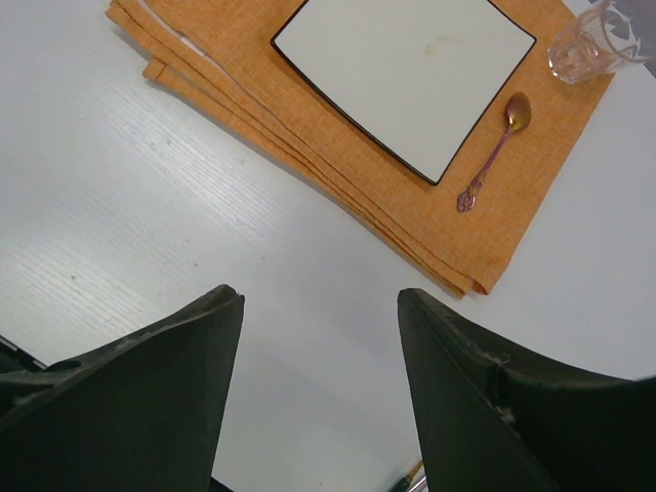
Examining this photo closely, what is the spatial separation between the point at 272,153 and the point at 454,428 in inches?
13.00

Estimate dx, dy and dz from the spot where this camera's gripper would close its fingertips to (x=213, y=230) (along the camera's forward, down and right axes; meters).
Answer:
(0.231, -0.031, -0.103)

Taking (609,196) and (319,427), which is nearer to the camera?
(319,427)

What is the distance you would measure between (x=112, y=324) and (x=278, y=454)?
19.9cm

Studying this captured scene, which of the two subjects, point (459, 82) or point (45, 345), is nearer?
point (45, 345)

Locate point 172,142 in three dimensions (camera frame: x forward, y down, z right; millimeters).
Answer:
(373, -93, -142)

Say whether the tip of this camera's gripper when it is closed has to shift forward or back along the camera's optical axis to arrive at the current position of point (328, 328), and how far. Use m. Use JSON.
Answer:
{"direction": "forward", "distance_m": 0.255}

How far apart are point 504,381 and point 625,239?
56.1 centimetres

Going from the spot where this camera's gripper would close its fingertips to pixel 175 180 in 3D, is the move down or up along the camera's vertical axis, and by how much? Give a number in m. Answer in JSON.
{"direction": "up", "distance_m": 0.076}

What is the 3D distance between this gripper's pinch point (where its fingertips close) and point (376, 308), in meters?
0.278

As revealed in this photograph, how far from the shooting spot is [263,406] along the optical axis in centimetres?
38.7

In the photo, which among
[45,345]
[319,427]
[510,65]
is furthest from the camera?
[510,65]

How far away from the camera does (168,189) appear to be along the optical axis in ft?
1.217

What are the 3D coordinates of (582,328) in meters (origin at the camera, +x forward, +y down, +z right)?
(0.481, 0.103, 0.311)

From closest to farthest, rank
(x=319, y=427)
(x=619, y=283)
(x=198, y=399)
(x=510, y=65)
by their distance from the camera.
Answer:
1. (x=198, y=399)
2. (x=319, y=427)
3. (x=510, y=65)
4. (x=619, y=283)

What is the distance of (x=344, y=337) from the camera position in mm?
408

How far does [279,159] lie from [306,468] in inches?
12.08

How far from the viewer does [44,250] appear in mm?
345

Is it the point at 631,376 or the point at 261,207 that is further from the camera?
the point at 631,376

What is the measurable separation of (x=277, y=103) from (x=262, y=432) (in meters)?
0.318

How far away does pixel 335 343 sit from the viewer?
40.6 cm

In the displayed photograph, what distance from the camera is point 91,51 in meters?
0.357

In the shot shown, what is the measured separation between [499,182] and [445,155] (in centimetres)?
8.1

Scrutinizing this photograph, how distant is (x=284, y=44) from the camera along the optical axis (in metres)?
0.376

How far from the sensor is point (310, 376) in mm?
399

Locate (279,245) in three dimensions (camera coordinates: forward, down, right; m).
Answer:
(0.395, 0.003, -0.045)

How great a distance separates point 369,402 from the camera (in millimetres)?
413
